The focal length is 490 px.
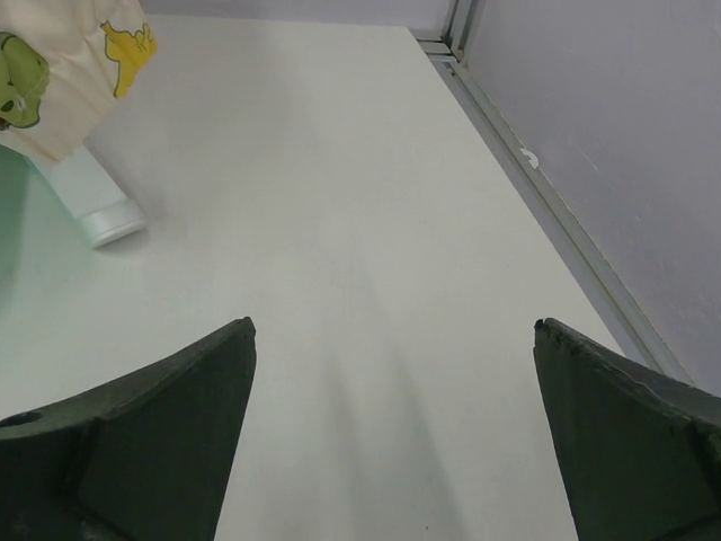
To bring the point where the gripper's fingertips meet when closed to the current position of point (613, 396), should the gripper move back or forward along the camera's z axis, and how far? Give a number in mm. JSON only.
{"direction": "back", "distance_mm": 59}

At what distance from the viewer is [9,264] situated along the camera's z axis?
0.881 feet

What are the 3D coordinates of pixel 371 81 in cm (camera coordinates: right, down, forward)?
(1.1, -17.2, 44.5)

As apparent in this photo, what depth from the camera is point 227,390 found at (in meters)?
0.125

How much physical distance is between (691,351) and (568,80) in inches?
9.70

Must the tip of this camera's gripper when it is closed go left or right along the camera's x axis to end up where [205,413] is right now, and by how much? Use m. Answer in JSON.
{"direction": "left", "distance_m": 0.045}

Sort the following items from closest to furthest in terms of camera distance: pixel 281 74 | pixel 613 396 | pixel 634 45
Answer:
pixel 613 396 → pixel 634 45 → pixel 281 74

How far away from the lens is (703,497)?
2.47 inches

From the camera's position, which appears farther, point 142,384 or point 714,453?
point 142,384

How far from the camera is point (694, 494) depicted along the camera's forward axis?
6.5 centimetres

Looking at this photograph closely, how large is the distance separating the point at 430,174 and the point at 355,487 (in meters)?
0.236

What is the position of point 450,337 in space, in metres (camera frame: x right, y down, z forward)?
(0.052, 0.038, 0.275)

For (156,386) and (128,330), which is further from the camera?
(128,330)

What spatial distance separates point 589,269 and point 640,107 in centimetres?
12.6

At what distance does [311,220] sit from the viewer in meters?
0.320

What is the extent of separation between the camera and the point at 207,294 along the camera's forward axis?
0.892ft

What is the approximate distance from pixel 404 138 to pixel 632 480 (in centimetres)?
34.5

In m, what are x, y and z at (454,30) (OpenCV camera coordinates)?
(0.110, -0.278, 0.557)

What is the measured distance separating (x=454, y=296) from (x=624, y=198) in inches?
7.31

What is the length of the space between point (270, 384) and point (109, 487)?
16.7 cm

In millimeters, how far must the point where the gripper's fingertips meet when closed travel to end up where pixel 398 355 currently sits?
118

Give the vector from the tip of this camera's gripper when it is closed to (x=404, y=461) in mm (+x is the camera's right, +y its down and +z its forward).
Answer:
(11, 72, 77)

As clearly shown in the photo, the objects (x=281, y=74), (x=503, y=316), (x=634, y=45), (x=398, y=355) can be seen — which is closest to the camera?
(x=398, y=355)

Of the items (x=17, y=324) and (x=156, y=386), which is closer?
(x=156, y=386)

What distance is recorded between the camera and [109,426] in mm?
77

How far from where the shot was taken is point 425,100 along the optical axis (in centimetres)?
43.8

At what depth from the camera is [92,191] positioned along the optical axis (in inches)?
11.26
